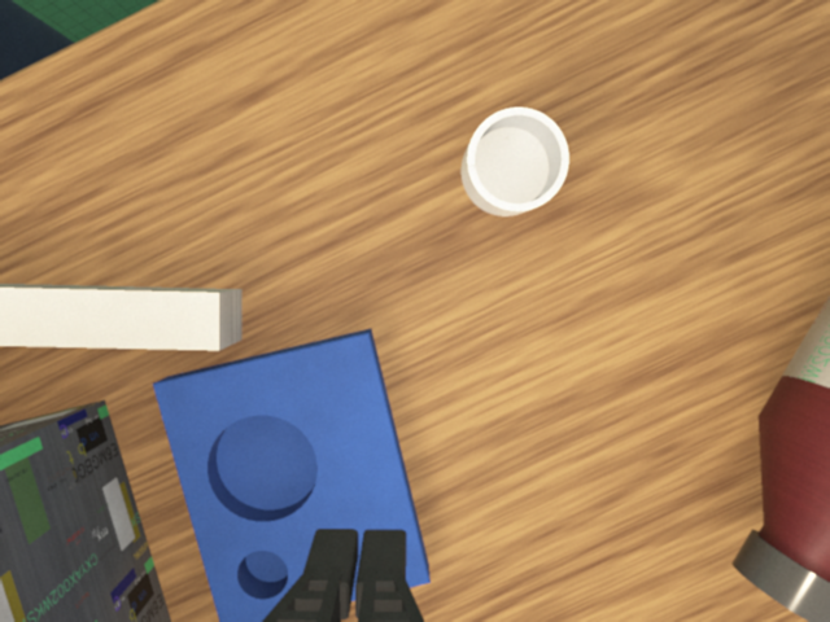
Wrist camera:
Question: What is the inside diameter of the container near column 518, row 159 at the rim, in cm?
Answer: 2.8

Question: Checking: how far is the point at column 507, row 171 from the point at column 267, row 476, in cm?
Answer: 13.6

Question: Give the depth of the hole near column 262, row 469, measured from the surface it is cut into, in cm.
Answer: 0.9

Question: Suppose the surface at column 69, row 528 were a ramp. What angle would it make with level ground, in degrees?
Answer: 90

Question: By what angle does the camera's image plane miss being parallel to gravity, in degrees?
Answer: 85

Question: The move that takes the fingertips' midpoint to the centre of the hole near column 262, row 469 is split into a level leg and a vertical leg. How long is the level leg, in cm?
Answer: 4.0

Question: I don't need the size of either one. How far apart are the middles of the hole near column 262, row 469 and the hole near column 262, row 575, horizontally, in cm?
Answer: 3.8

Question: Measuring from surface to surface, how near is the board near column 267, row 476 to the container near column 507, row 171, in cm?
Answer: 5.7

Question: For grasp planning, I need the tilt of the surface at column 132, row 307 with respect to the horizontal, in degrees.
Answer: 0

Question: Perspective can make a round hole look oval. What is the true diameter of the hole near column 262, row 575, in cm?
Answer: 1.8

